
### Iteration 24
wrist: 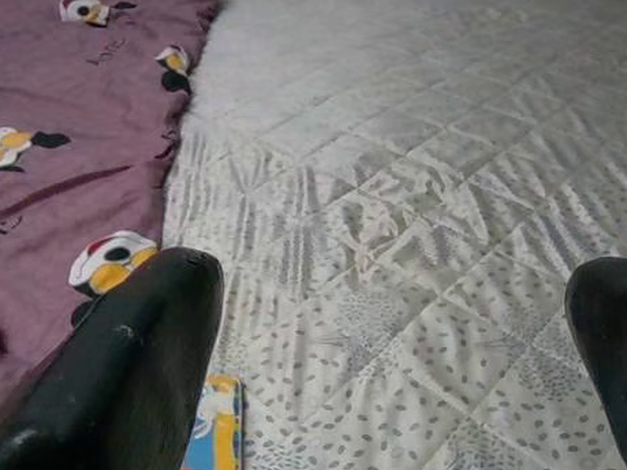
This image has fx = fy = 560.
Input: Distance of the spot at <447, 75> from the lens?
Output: Roughly 91.1 cm
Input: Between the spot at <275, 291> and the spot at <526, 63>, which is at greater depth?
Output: The spot at <526, 63>
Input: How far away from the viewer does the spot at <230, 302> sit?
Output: Roughly 55.7 cm

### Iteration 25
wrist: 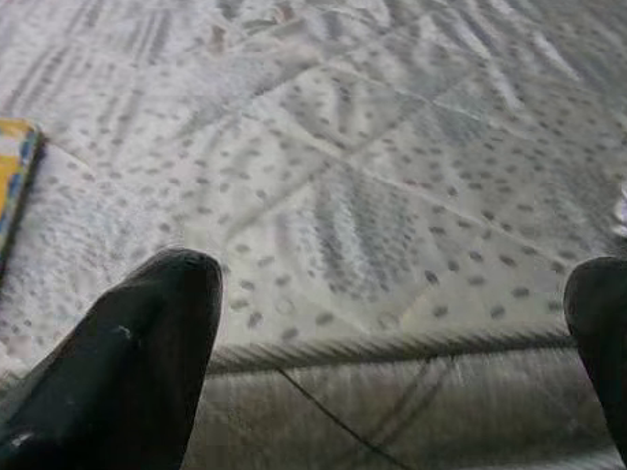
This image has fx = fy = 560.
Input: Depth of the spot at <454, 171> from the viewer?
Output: Roughly 33.5 cm
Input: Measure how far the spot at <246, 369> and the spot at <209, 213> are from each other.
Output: Roughly 10.5 cm
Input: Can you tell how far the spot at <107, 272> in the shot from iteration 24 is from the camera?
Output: Roughly 57.2 cm
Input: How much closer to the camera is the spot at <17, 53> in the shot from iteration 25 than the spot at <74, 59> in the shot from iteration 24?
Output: 49.1 cm
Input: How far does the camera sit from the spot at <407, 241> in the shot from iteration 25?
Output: Roughly 29.1 cm
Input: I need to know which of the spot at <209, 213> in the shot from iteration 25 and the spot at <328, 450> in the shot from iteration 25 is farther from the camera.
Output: The spot at <209, 213> in the shot from iteration 25
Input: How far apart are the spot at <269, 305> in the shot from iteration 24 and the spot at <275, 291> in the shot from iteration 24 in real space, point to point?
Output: Roughly 1.8 cm
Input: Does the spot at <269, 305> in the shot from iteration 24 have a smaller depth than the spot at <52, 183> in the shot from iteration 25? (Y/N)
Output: N
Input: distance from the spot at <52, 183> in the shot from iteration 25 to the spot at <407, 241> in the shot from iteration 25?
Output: Roughly 20.9 cm
